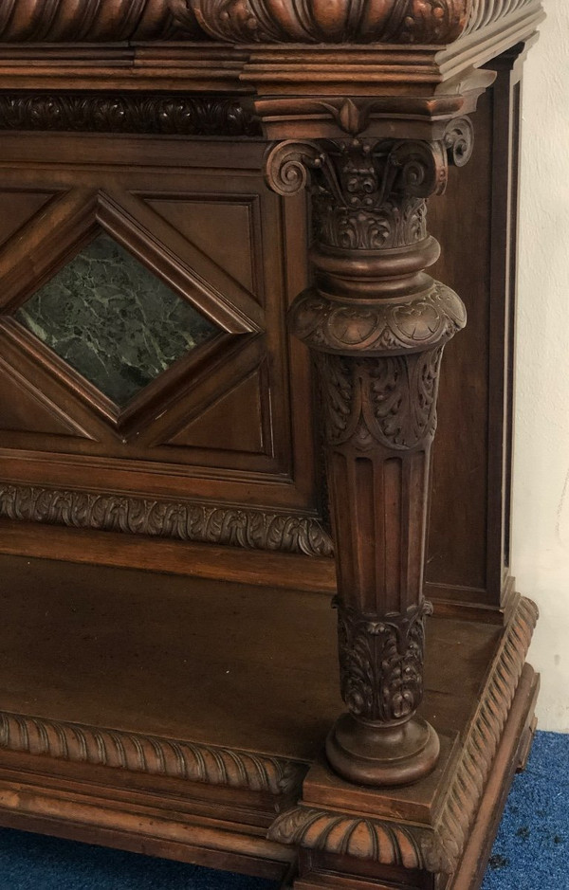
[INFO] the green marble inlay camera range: 195cm
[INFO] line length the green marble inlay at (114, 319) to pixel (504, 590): 54cm
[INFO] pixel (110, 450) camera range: 201cm
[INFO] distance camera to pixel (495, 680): 180cm
